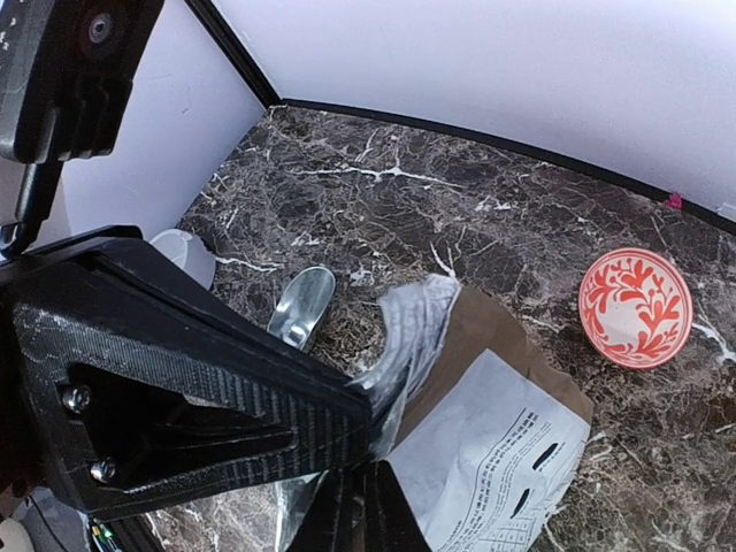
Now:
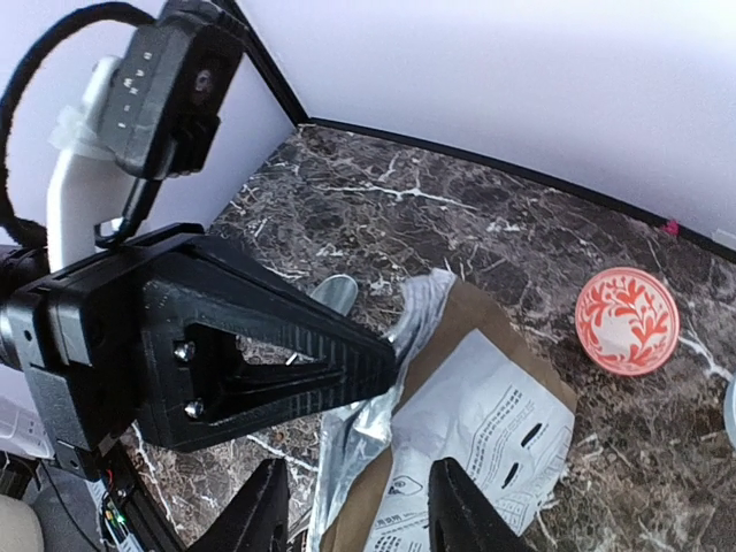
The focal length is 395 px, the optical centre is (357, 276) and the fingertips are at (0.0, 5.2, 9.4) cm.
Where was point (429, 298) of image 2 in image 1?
[424, 323]
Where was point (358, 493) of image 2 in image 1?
out of view
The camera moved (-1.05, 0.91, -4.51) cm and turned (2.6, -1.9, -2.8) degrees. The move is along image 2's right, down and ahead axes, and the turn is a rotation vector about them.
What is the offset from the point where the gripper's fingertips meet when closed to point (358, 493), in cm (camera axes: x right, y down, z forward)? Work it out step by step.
Match in image 1: out of view, so can't triangulate
Depth by eye: about 12.9 cm
Right of the camera: about 0.0 cm
Down from the camera: about 7.9 cm
Offset = (right, down, depth) - fingertips = (0.0, 7.9, 12.9) - (0.0, 5.2, 9.4) = (0.0, 2.7, 3.5) cm
Would the fingertips close on that exact spot? no
